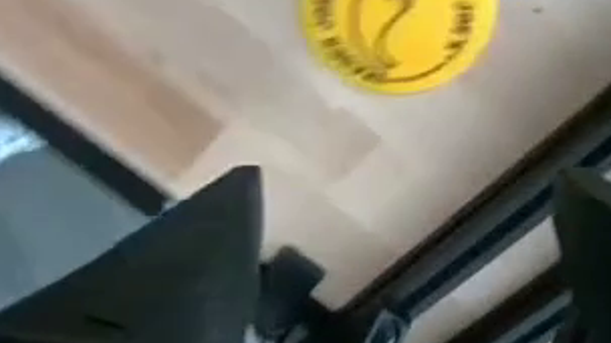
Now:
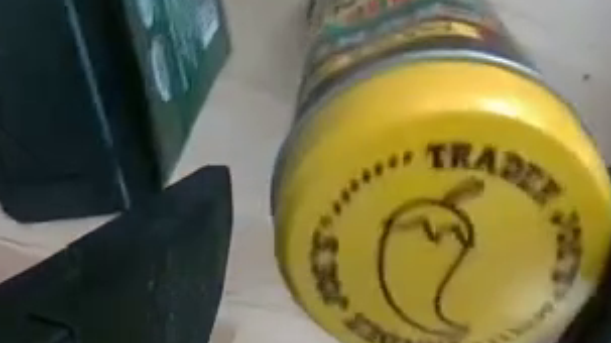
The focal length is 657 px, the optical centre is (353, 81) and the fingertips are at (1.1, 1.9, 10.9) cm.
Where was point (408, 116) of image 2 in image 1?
out of view
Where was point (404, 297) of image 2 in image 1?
[365, 29]
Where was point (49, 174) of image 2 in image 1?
out of view
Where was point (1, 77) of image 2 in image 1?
out of view
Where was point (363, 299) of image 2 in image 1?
[340, 26]
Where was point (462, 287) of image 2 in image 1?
[398, 34]
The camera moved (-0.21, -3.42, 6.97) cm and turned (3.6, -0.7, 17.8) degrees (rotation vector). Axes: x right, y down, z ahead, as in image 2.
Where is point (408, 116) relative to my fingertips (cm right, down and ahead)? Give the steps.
Match in image 1: out of view, so can't triangulate
Estimated depth ≈ 8.4 cm
Right of the camera = (x − centre x) × depth / focal length = (408 − 353) × 8.4 / 657 = 0.7 cm
Down from the camera = (y − centre y) × depth / focal length = (116 − 81) × 8.4 / 657 = 0.4 cm
Offset = (right, down, depth) − fingertips = (0.7, 0.4, 8.4) − (1.1, 1.9, 10.9) = (-0.4, -1.5, -2.5) cm
Would the fingertips close on that exact spot? no
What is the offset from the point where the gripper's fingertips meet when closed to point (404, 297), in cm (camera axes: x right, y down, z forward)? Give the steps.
Match in image 1: (365, 29)
Lens distortion: small
With the camera's turn undone = (365, 29) rotated by (-3.6, 0.7, -17.8) degrees = (363, 67)
Shift in y = 67 − 297 = -230 px
Pixels from centre = 67 − 81 = -14 px
Depth = (focal length × move down − pixels from centre × move ahead) / shift = (657 × (-3.42) − (-14) × 6.97) / (-230) = (-2246.94 − (-97.58)) / (-230) = -2149.36 / (-230) = 9.3 cm
Right of the camera = (x − centre x) × depth / focal length = (404 − 353) × 9.3 / 657 = 0.7 cm
Down from the camera = (y − centre y) × depth / focal length = (297 − 81) × 9.3 / 657 = 3.1 cm
Offset = (right, down, depth) − fingertips = (0.7, 3.1, 9.3) − (1.1, 1.9, 10.9) = (-0.4, 1.2, -1.6) cm
Would the fingertips close on that exact spot? yes
